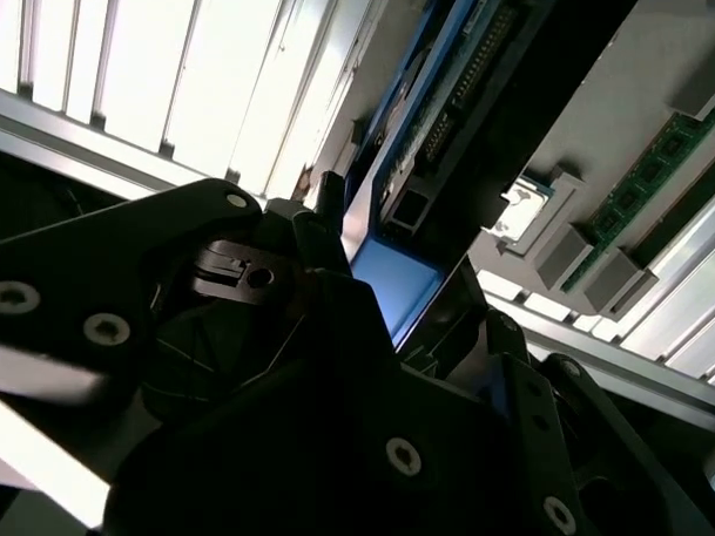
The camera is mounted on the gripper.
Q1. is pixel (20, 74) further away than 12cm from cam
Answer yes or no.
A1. yes

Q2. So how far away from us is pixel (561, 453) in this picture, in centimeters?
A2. 8.2cm

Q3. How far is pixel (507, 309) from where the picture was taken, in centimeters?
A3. 31.3cm

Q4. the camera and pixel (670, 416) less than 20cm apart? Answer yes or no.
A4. no

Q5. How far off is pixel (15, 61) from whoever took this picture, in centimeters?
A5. 24.0cm

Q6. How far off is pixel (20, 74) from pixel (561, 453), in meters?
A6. 0.304m

